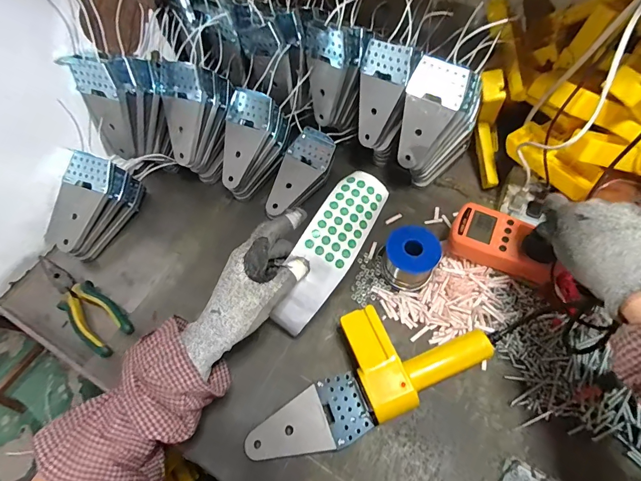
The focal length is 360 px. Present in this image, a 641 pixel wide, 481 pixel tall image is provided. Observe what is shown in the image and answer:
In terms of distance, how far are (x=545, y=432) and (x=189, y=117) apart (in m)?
0.58

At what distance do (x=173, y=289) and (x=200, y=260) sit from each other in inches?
2.14

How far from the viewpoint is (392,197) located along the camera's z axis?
21.70 inches

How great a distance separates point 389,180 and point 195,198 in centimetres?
30.9

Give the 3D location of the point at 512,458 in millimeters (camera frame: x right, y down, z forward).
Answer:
(203, 230, 378)

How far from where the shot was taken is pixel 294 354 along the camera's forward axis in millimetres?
440

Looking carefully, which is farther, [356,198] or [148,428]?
[356,198]

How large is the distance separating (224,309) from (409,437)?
249mm

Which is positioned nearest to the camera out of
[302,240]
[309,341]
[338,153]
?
[302,240]

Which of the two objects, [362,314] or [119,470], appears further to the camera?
[362,314]

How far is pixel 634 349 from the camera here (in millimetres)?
245

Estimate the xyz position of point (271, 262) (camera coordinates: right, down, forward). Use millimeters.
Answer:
(-52, 23, 379)

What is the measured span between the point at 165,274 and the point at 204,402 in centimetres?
21.2

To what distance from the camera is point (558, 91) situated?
1.392 ft

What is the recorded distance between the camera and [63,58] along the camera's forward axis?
438 millimetres

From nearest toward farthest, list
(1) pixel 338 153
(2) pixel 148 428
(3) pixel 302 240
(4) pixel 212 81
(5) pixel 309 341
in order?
(2) pixel 148 428, (3) pixel 302 240, (5) pixel 309 341, (4) pixel 212 81, (1) pixel 338 153

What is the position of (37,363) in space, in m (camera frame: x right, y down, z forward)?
(-0.965, 0.419, 1.221)

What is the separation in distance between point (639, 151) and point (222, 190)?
0.55 m

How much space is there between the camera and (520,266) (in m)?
0.43

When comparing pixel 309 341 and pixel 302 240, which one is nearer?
pixel 302 240

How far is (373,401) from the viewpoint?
0.37m

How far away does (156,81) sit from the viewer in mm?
490

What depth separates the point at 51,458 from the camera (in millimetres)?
306
